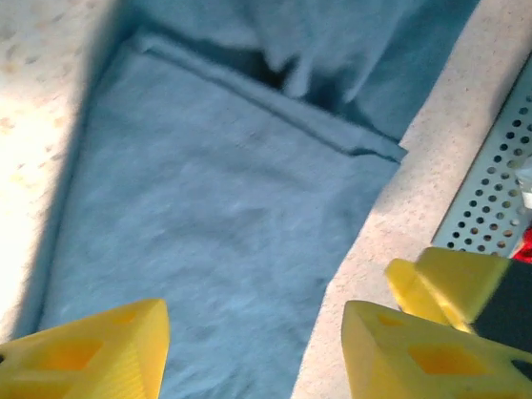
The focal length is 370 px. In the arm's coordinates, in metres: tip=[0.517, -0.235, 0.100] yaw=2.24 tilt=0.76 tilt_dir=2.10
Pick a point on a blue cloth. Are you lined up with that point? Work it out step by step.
Blue cloth: pixel (251, 115)
Spot straight below the gripper: (113, 188)
Gap right in the image ~ 0.068 m
Gap up in the image ~ 0.011 m
Image right, in the arm's axes = (cos(yaw), sin(yaw)) = (cos(2.24), sin(2.24)) = (-0.620, 0.784)
Image up, in the arm's axes = (-sin(yaw), cos(yaw)) = (-0.784, -0.620)
Move = gap right * image right + gap up * image up = 0.068 * (-0.620, 0.784) + 0.011 * (-0.784, -0.620) = (-0.051, 0.046) m
Target = tip + move = (0.517, -0.235) + (-0.051, 0.046) = (0.466, -0.189) m
Distance to move = sqrt((-0.051)**2 + 0.046**2) = 0.069 m
Lined up (within 0.02 m)? 0.069 >= 0.02, so no
